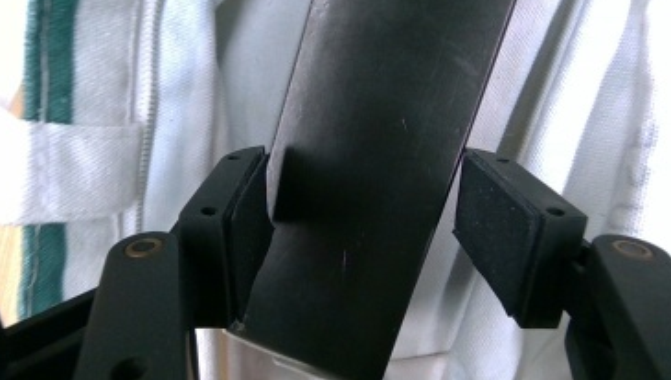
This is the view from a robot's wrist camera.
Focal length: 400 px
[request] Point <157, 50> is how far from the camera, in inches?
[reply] 4.4 inches
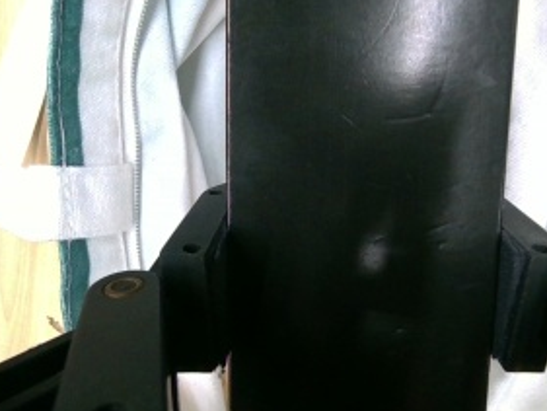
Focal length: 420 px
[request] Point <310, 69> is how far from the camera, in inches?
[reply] 3.2 inches
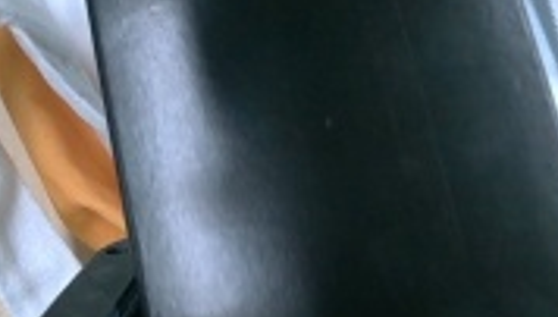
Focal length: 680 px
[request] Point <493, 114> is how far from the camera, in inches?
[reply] 2.8 inches
